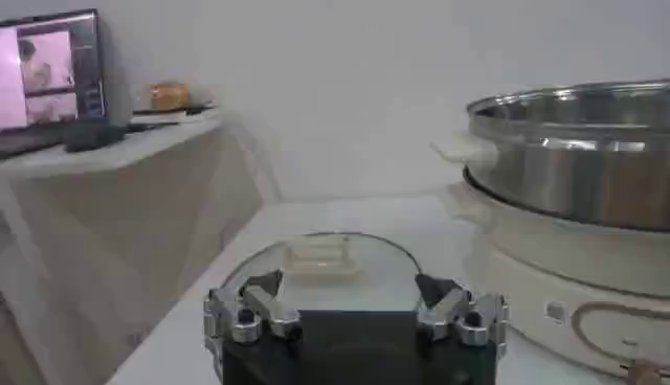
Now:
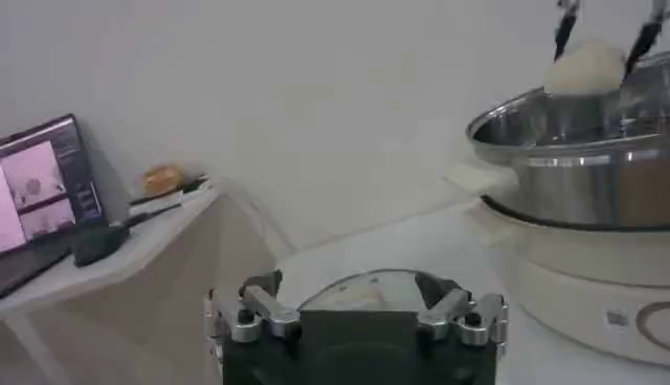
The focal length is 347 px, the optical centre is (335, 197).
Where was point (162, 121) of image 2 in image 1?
[182, 39]
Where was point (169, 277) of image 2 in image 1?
[156, 195]
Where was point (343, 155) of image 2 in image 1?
[350, 116]
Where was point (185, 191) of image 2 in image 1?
[188, 113]
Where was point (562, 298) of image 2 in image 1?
[512, 285]
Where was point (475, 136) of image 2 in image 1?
[475, 113]
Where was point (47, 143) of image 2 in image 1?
[65, 33]
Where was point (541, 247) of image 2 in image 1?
[505, 230]
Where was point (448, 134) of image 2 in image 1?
[458, 120]
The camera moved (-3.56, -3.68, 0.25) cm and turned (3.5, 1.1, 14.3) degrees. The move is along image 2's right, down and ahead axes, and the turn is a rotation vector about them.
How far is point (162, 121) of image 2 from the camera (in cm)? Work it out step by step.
In image 1: (182, 39)
Lens distortion: small
With the camera's turn undone = (182, 39) rotated by (-3.5, -1.1, -14.3) degrees = (146, 105)
Shift in x = 146 - 162 = -16 px
Pixels from centre = 146 - 335 = -189 px
Depth = (focal length * move right - pixels from centre * move ahead) / shift = (347 * (-3.56) - (-189) * 0.25) / (-16) = (-1235.32 - (-47.25)) / (-16) = -1188.07 / (-16) = 74.3 cm
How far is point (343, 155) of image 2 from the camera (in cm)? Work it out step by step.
In image 1: (350, 116)
Lens distortion: small
With the camera's turn undone = (350, 116) rotated by (-3.5, -1.1, -14.3) degrees = (326, 138)
Shift in x = 326 - 343 = -17 px
Pixels from centre = 326 - 335 = -9 px
Depth = (focal length * move right - pixels from centre * move ahead) / shift = (347 * (-3.56) - (-9) * 0.25) / (-17) = (-1235.32 - (-2.25)) / (-17) = -1233.07 / (-17) = 72.5 cm
